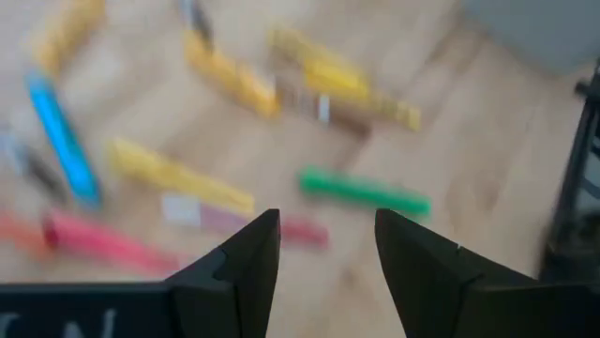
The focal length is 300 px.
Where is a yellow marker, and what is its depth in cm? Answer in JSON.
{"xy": [138, 162], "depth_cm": 27.0}
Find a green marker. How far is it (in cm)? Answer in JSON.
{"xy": [352, 189], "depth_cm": 29.1}
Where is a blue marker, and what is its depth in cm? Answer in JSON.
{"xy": [82, 179], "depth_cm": 24.6}
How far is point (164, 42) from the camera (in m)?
0.34
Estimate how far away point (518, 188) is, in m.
0.32
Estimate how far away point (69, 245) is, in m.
0.23
